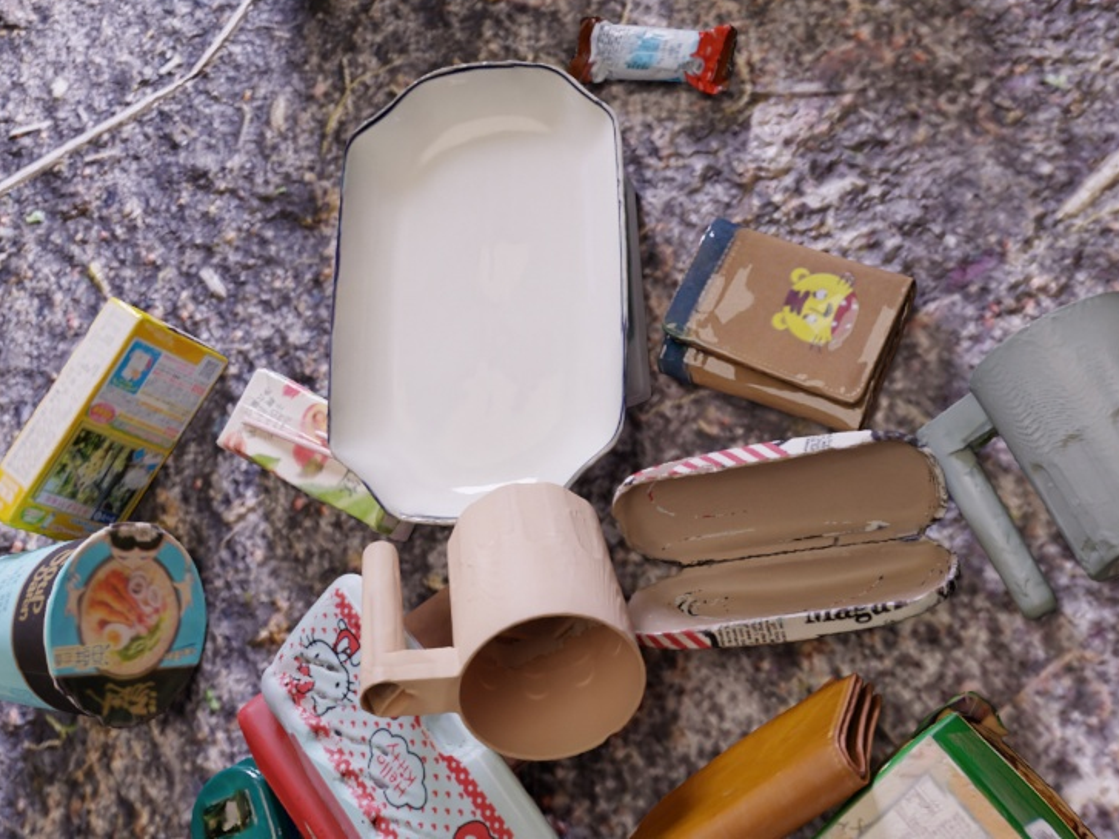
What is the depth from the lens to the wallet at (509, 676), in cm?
72.9
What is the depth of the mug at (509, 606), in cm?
65.3
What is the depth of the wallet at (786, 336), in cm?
72.7
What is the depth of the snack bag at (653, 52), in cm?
81.7
